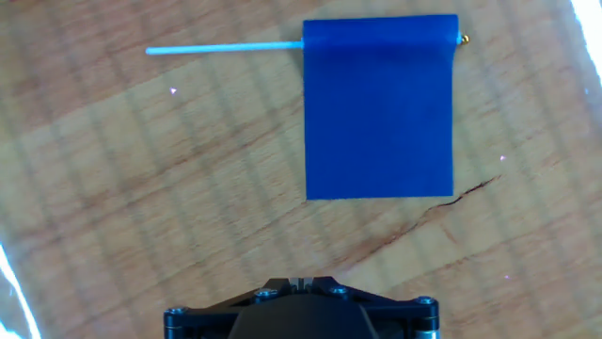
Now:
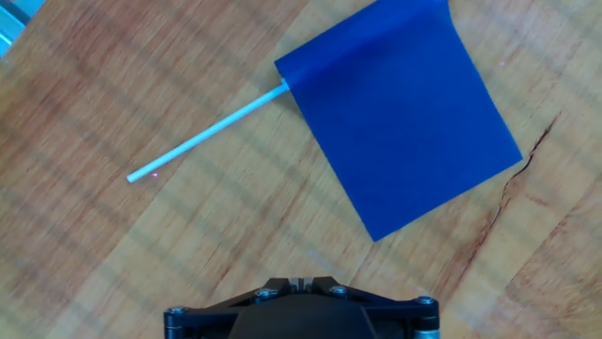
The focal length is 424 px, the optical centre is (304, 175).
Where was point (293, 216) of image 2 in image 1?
[257, 151]
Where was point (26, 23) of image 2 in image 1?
out of view
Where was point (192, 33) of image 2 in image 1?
out of view
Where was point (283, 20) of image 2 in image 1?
out of view
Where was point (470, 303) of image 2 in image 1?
hidden
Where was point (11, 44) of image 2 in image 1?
out of view
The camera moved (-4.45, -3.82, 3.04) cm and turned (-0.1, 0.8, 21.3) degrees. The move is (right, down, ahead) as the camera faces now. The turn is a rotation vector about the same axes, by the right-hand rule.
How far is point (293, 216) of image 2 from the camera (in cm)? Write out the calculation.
Same point in image 1: (257, 151)
Lens distortion: small
Corrected for the turn = (257, 151) rotated by (0.1, -0.8, -21.3) degrees = (245, 170)
Shift in x = 245 − 293 = -48 px
Pixels from centre = 245 − 304 = -59 px
Depth = (focal length × move right − pixels from centre × move ahead) / shift = (424 × (-4.45) − (-59) × 3.04) / (-48) = (-1886.8 − (-179.36)) / (-48) = -1707.44 / (-48) = 35.6 cm
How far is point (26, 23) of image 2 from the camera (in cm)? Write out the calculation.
Same point in image 1: out of view, so can't triangulate
Estimated depth ≈ 34.2 cm
